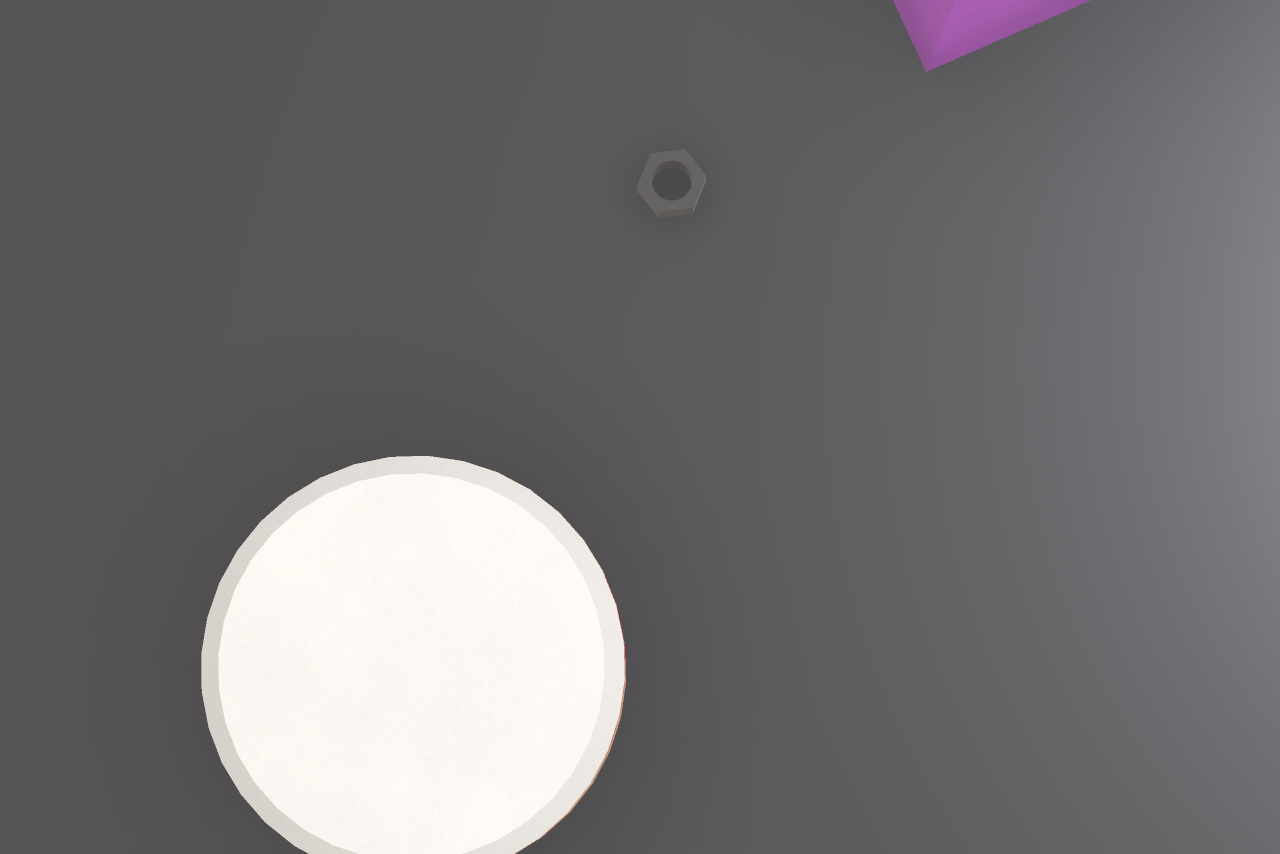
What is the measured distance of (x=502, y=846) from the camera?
57.6cm

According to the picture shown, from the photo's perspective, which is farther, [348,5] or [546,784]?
[348,5]

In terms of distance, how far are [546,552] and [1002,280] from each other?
4.70 inches

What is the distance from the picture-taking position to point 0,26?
630 millimetres

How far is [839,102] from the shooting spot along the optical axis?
62.8 centimetres

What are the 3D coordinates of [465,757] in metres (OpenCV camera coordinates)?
(-0.035, 0.065, 0.577)

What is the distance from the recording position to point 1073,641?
2.015 feet

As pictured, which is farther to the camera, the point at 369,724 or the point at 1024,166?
the point at 1024,166

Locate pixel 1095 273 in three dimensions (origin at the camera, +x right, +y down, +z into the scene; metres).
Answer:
(0.098, -0.033, 0.624)

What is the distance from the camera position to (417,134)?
627 millimetres

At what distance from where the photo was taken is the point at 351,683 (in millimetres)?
578

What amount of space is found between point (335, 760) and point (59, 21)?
6.91 inches

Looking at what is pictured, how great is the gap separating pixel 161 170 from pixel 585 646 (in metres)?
0.143

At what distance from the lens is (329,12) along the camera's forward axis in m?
0.630

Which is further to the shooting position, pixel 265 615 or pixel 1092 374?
pixel 1092 374

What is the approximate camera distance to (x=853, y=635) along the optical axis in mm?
614

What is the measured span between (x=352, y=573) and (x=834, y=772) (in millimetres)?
112

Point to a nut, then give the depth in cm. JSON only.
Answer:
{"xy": [678, 162], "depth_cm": 62.0}
